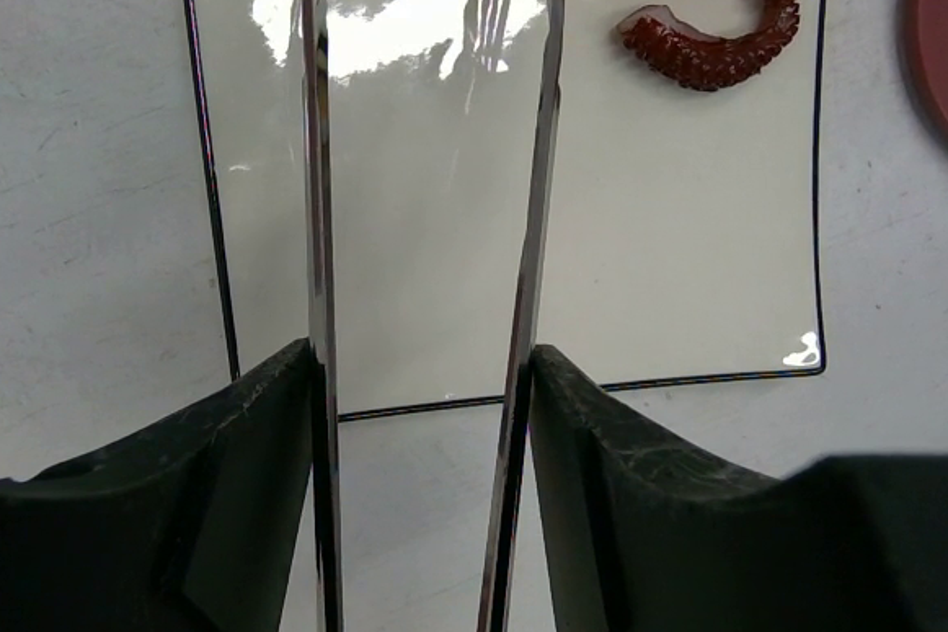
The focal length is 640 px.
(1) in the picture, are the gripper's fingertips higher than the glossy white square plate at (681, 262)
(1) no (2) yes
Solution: (1)
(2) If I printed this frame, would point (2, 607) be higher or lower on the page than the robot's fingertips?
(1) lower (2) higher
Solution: (1)
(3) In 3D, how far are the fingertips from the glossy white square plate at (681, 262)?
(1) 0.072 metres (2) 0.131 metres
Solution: (2)
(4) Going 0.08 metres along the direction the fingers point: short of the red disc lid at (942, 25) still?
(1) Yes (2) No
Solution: (1)
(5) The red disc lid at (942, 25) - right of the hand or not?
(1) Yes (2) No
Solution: (1)
